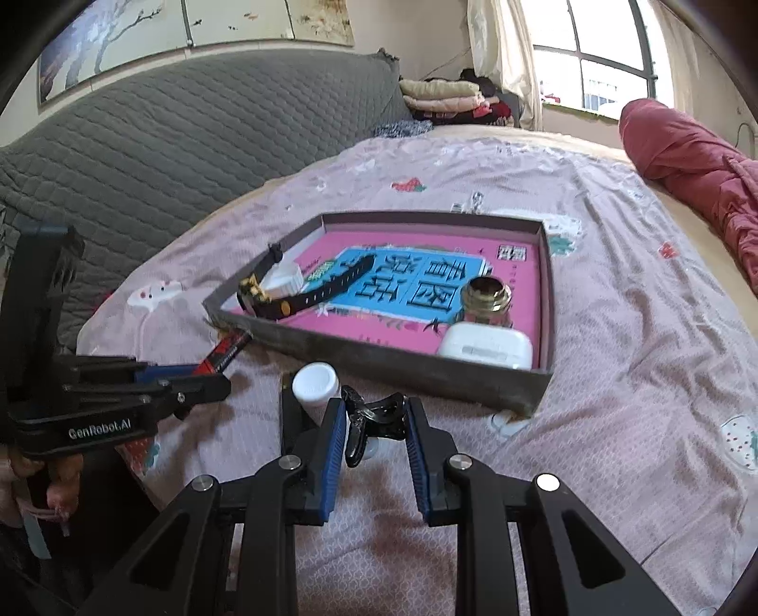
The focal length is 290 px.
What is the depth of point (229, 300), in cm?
28.6
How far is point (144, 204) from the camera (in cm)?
50.0
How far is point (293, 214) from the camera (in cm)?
48.6
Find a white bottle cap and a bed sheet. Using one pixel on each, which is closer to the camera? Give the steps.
White bottle cap: pixel (317, 384), depth ≈ 16.3 cm
Bed sheet: pixel (611, 230), depth ≈ 28.8 cm
Depths: 16.3 < 28.8
Closer: white bottle cap
